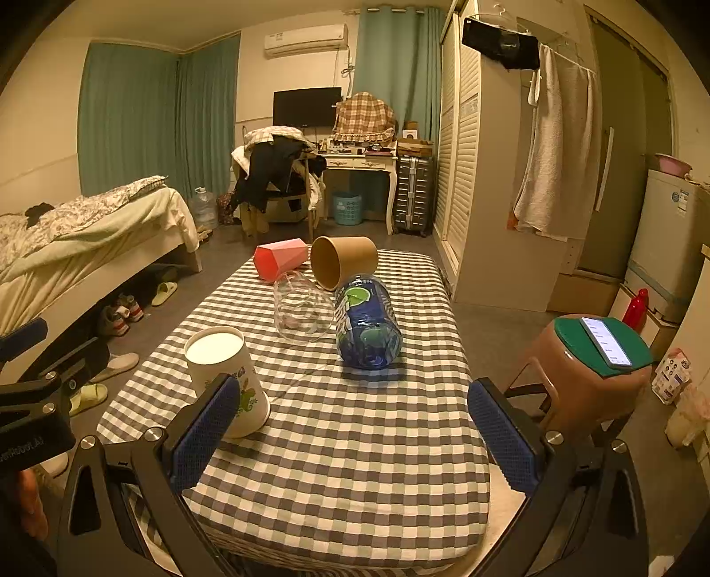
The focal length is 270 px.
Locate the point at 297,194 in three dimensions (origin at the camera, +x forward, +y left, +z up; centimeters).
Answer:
(189.7, 42.3, 76.7)

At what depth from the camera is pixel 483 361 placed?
1.022m

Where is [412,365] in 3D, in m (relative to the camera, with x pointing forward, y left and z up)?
(0.296, -0.066, -0.075)

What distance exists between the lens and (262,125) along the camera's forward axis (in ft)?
8.132

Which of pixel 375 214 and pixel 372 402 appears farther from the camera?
pixel 375 214

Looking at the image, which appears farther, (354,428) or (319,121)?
(319,121)

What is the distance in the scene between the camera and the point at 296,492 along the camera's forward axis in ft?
0.546

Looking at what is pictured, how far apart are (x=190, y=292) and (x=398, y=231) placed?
1.831 meters

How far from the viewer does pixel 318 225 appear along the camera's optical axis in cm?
256.8

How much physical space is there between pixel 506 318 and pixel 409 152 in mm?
1630

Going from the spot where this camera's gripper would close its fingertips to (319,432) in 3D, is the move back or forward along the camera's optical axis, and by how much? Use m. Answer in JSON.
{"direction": "forward", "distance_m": 0.091}

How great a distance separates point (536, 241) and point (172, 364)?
1.505 m

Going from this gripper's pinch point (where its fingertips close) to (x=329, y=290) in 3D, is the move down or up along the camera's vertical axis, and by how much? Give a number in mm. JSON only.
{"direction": "up", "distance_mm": 50}

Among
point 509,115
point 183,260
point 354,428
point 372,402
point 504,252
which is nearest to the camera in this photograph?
point 354,428

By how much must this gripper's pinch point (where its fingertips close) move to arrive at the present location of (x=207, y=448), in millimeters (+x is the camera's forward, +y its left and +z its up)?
(-57, 50, -14)

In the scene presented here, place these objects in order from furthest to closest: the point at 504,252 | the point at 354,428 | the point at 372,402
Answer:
the point at 504,252, the point at 372,402, the point at 354,428

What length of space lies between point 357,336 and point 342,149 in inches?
94.68

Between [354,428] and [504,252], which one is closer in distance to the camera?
[354,428]

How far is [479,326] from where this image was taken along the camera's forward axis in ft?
4.034

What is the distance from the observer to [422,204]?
225.5cm

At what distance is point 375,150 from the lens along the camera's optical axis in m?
2.127

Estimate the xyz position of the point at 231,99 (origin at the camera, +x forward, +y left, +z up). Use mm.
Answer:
(2375, 1454, 2359)

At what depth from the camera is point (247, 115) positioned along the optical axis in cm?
245.1

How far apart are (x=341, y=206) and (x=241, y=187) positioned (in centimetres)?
106.7

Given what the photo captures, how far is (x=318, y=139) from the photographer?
2.445 meters

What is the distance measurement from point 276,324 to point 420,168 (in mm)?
2179

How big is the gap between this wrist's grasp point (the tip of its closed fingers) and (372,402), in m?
0.140
